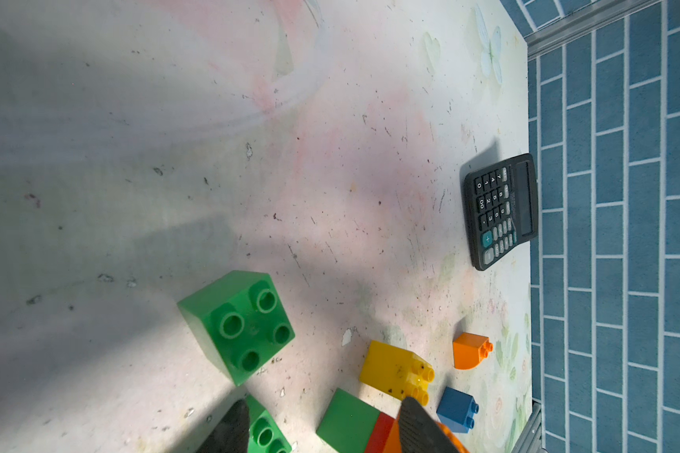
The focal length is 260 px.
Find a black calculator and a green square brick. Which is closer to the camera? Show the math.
Black calculator: pixel (499, 187), depth ≈ 34.6 cm
Green square brick: pixel (347, 424), depth ≈ 17.2 cm
Depths: 17.2 < 34.6
Closer: green square brick
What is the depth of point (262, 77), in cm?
15.2
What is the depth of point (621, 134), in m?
0.480
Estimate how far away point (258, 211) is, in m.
0.151
